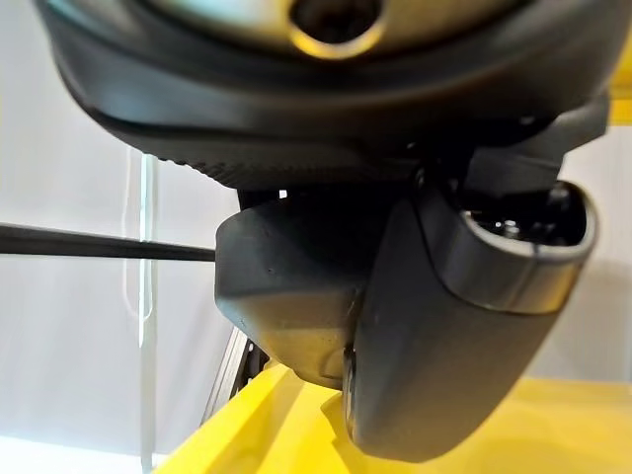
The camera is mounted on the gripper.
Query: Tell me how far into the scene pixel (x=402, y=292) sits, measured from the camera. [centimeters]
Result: Somewhere near 6.5 centimeters.
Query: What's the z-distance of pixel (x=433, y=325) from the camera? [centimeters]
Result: Maybe 6.1 centimeters.
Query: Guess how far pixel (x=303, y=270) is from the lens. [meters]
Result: 0.083 meters from the camera.
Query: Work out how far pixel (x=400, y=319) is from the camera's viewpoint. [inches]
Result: The camera is 2.6 inches from pixel (x=400, y=319).
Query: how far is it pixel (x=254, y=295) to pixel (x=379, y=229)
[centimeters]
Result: Roughly 4.0 centimeters.
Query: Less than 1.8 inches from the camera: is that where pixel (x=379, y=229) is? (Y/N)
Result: N
